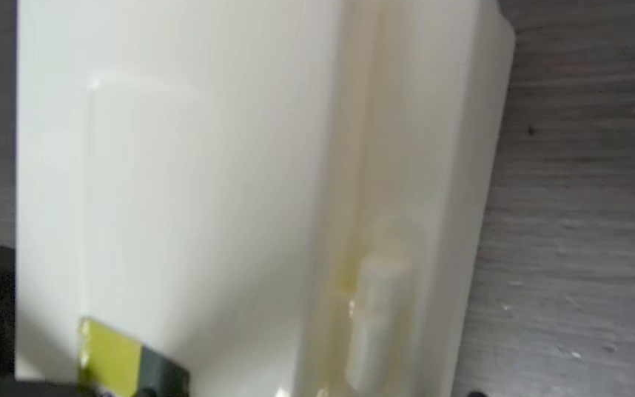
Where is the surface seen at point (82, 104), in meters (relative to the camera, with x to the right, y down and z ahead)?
(-0.046, -0.018, 0.098)

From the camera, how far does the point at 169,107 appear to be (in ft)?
0.286

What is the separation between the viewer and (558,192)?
0.139m

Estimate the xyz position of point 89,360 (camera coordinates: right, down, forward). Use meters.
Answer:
(-0.048, 0.031, 0.112)

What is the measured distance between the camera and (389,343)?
0.291 feet

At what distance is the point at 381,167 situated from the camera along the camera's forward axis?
3.24 inches

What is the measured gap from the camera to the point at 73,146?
0.102 meters

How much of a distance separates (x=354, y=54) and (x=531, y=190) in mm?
90

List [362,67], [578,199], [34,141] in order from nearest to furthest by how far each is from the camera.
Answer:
[362,67], [34,141], [578,199]

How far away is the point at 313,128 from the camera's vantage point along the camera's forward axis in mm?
75

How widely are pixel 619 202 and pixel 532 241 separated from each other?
0.025m

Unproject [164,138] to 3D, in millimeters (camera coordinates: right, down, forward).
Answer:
(-27, -10, 89)

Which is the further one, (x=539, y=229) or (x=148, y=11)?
(x=539, y=229)

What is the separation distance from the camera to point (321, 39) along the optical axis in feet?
0.233

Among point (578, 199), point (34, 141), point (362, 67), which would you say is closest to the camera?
point (362, 67)

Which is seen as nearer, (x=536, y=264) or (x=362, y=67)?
(x=362, y=67)

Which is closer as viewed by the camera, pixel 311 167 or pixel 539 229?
pixel 311 167

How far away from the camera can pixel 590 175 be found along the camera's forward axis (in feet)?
0.437

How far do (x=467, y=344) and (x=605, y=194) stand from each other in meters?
0.061

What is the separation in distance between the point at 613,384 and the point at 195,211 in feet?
0.412

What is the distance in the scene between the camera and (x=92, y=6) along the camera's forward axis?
0.091m

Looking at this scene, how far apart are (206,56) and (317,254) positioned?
0.035 m
